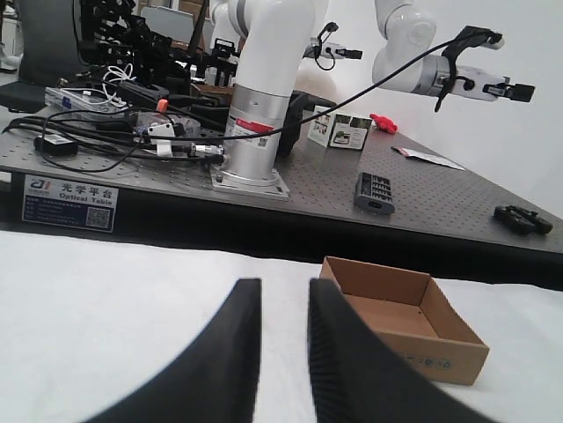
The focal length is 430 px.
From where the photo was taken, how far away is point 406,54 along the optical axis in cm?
76.6

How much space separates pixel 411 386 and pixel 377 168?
1116 mm

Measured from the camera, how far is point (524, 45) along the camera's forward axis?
1.347 meters

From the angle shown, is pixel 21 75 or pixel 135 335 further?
pixel 21 75

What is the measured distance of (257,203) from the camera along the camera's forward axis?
69.1 centimetres

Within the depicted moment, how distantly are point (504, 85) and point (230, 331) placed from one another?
0.902 metres

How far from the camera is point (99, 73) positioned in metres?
1.027

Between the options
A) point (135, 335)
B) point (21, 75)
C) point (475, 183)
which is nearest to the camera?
point (135, 335)

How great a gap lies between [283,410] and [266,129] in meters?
0.443

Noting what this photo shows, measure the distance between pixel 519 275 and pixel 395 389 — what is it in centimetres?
88.4

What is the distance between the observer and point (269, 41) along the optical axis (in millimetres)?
660

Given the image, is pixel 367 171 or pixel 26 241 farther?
pixel 367 171

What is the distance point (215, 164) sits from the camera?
29.38 inches

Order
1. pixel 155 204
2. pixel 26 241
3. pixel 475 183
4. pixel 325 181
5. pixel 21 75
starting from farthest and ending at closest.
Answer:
pixel 21 75 → pixel 475 183 → pixel 325 181 → pixel 155 204 → pixel 26 241

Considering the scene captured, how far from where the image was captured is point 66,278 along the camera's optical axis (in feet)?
1.545

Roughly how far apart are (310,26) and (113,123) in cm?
39.2

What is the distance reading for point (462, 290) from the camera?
682 mm

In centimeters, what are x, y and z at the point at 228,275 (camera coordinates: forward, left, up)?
(55.5, 6.9, -10.6)

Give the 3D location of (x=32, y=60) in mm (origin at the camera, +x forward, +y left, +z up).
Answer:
(1792, 1022, 540)

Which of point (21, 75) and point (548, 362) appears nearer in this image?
point (548, 362)

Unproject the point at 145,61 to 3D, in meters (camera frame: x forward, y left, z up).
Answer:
(1.201, 0.376, 0.361)

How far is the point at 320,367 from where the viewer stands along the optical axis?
95 millimetres

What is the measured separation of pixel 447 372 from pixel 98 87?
0.878 m
